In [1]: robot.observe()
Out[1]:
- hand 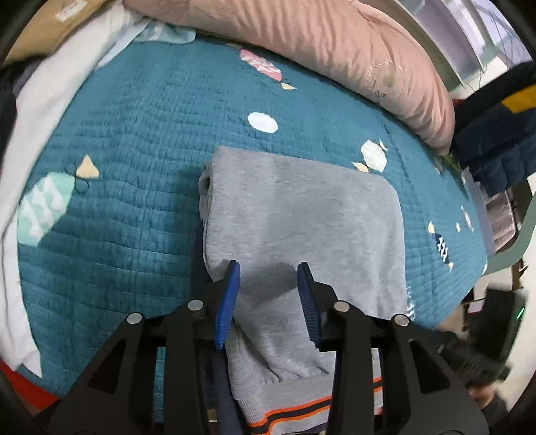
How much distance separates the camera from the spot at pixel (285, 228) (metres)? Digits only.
0.140
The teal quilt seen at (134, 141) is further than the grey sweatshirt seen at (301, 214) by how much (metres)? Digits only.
0.027
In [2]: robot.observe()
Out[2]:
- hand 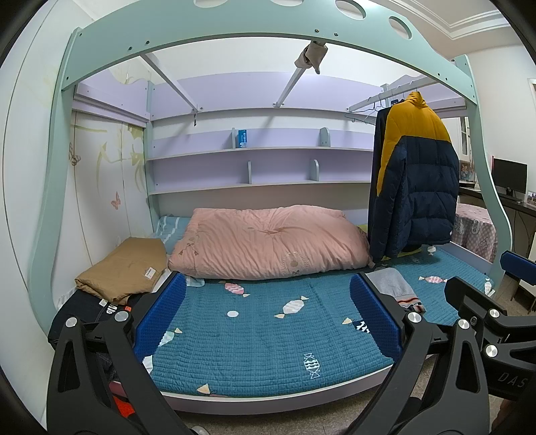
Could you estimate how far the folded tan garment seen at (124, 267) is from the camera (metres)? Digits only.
0.693
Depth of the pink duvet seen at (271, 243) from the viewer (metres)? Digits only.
0.938
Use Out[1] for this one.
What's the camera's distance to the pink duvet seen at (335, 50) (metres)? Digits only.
0.292
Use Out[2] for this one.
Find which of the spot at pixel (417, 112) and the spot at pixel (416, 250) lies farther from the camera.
spot at pixel (416, 250)
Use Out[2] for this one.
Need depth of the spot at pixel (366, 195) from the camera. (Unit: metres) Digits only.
1.519
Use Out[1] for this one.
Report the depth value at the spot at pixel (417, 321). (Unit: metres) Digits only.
0.242
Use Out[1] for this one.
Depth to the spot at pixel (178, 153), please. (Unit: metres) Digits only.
0.191
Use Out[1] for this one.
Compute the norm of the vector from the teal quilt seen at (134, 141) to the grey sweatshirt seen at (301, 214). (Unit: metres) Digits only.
0.183
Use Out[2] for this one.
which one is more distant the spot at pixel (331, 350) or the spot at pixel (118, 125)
spot at pixel (118, 125)
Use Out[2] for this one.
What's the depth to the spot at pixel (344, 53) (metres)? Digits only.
1.224
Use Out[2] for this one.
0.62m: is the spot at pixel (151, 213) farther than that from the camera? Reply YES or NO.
YES
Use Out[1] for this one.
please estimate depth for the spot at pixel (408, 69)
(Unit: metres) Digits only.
0.312
